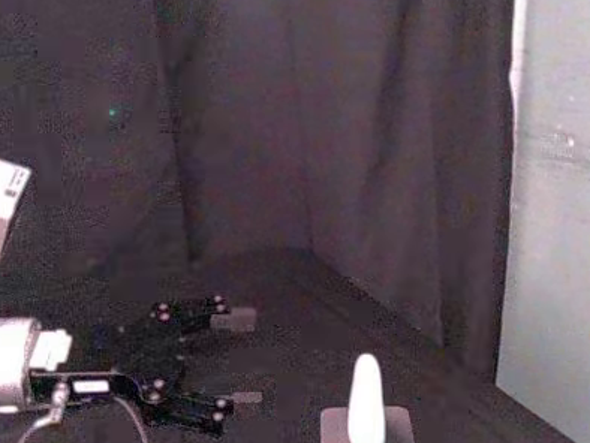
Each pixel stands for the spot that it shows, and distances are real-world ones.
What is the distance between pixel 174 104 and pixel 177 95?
0.01m

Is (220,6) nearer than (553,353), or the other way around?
(220,6)

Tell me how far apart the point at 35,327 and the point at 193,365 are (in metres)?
0.23

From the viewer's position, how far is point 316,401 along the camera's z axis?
549 millimetres

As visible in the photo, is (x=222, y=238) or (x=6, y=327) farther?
(x=222, y=238)

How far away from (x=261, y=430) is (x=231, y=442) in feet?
0.09

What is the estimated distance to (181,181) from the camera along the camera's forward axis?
843mm

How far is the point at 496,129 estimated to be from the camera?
32.94 inches

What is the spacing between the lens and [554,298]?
33.47 inches

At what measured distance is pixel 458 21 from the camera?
813mm

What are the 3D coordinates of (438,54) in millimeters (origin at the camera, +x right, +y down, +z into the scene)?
(206, -241, 833)

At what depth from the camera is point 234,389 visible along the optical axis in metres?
0.57

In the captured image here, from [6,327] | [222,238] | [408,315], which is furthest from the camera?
[408,315]

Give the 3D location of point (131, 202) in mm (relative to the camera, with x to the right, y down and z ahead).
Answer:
(-226, -26, 827)

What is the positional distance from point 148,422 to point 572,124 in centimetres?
65.8

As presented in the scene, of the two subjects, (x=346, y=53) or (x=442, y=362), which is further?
(x=346, y=53)

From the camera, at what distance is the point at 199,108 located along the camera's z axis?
2.666ft

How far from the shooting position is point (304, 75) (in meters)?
0.83

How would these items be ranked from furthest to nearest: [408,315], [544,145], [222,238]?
[408,315]
[222,238]
[544,145]

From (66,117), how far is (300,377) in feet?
1.46

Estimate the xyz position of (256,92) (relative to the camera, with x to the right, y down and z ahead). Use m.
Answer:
(-0.053, -0.182, 0.826)

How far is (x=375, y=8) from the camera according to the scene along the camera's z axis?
81.0cm

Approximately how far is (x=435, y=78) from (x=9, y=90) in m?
0.56
